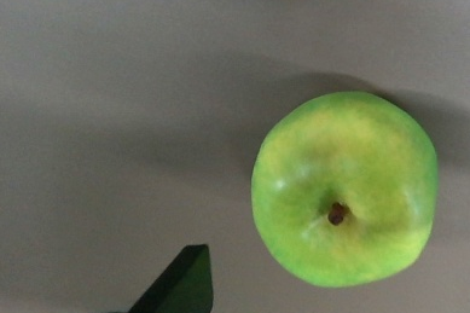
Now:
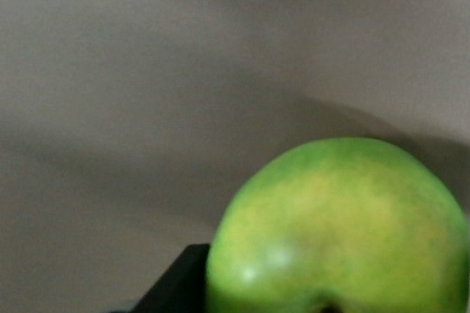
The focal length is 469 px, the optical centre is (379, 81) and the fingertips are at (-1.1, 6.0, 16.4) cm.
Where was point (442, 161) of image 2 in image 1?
[427, 117]
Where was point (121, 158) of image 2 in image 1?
[173, 129]
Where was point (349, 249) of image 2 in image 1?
[344, 153]
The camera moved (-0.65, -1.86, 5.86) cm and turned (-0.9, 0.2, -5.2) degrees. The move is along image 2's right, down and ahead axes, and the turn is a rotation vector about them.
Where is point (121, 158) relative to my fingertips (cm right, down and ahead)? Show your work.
In image 1: (173, 129)
Lens distortion: small
Without the rotation = (173, 129) rotated by (0.9, -0.2, 5.2) degrees = (168, 103)
Disparity in y = 103 - 158 = -55 px
Pixels from centre = 103 - 81 = 22 px
Depth = (focal length × move down - pixels from centre × move ahead) / disparity = (469 × (-1.86) - 22 × 5.86) / (-55) = (-872.34 - 128.92) / (-55) = -1001.26 / (-55) = 18.2 cm
Right of the camera = (x - centre x) × depth / focal length = (121 - 379) × 18.2 / 469 = -10.0 cm
Down from the camera = (y - centre y) × depth / focal length = (158 - 81) × 18.2 / 469 = 3.0 cm
Offset = (right, down, depth) - fingertips = (-10.0, 3.0, 18.2) - (-1.1, 6.0, 16.4) = (-8.9, -3.0, 1.8) cm
Would the fingertips close on that exact spot? no
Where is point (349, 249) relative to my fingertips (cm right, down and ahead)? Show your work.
In image 1: (344, 153)
Lens distortion: small
Without the rotation = (344, 153) rotated by (0.9, -0.2, 5.2) degrees = (336, 142)
Disparity in y = 142 - 249 = -107 px
Pixels from centre = 142 - 81 = 61 px
Depth = (focal length × move down - pixels from centre × move ahead) / disparity = (469 × (-1.86) - 61 × 5.86) / (-107) = (-872.34 - 357.46) / (-107) = -1229.8 / (-107) = 11.5 cm
Right of the camera = (x - centre x) × depth / focal length = (349 - 379) × 11.5 / 469 = -0.7 cm
Down from the camera = (y - centre y) × depth / focal length = (249 - 81) × 11.5 / 469 = 4.1 cm
Offset = (right, down, depth) - fingertips = (-0.7, 4.1, 11.5) - (-1.1, 6.0, 16.4) = (0.4, -1.9, -4.9) cm
Would the fingertips close on that exact spot? no
